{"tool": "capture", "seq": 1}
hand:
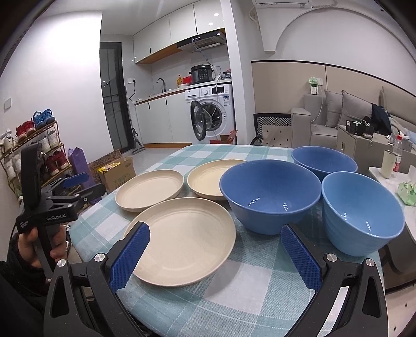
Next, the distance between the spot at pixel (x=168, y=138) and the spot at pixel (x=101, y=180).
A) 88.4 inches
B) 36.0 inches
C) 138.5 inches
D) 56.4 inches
D
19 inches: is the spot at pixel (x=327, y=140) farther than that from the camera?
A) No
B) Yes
B
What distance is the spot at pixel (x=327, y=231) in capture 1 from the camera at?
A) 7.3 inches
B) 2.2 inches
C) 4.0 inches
A
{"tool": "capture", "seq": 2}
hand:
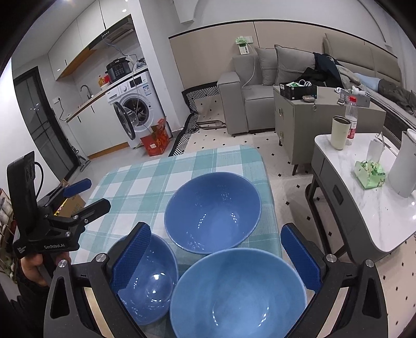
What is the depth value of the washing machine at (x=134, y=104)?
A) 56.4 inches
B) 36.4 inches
A
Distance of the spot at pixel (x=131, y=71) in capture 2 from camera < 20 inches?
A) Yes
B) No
B
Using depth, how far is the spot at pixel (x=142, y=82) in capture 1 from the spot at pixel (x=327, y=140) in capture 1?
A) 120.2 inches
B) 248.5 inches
A
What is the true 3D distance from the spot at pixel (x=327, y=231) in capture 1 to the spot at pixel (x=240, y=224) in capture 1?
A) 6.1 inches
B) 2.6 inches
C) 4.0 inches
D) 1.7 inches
A
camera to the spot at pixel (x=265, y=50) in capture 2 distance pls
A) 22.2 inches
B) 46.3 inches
B
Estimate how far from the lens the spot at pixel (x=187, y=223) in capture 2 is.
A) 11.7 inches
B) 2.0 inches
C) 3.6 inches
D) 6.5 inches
A
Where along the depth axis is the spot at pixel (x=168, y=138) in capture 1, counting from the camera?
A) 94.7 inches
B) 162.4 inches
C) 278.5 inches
A
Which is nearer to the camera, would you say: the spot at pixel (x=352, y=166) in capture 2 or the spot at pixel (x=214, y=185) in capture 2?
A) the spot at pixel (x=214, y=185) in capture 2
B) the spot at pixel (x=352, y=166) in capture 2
A
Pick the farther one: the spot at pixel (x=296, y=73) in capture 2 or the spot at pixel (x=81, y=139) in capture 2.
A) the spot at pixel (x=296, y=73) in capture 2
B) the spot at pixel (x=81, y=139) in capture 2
B
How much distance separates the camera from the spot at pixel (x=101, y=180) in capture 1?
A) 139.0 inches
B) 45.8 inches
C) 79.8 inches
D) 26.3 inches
B
